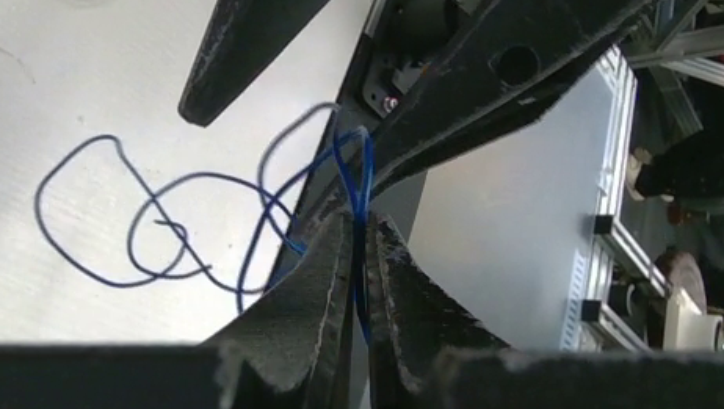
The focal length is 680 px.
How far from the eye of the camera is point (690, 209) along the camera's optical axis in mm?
3351

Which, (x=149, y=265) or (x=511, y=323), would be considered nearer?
(x=149, y=265)

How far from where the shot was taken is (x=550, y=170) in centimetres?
86.9

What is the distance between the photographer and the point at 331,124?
556mm

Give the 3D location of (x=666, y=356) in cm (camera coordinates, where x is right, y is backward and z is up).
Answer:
(1.5, -3.3, -0.7)

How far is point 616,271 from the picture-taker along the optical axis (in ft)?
3.378

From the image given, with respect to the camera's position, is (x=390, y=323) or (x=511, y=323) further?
(x=511, y=323)

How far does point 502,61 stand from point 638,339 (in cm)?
99.1

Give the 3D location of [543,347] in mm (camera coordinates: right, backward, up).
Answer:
(218, -825, -170)

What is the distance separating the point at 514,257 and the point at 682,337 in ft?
1.675

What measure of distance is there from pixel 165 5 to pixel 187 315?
20.4 cm

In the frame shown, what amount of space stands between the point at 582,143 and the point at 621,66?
0.244m

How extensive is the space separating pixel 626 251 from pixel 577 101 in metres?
0.236

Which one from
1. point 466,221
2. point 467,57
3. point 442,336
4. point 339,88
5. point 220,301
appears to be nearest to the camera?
point 442,336

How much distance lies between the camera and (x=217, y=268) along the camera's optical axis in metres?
0.466

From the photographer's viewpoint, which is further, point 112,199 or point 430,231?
point 430,231

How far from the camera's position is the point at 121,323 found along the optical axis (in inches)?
16.29

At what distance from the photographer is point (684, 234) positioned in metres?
3.812

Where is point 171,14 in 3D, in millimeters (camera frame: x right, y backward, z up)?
(-127, -441, 127)

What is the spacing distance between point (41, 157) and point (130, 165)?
0.055 metres

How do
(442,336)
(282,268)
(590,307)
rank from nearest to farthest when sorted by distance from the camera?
(442,336) → (282,268) → (590,307)

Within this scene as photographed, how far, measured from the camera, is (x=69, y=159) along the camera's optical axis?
15.34 inches

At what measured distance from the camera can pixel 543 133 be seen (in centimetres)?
86.0
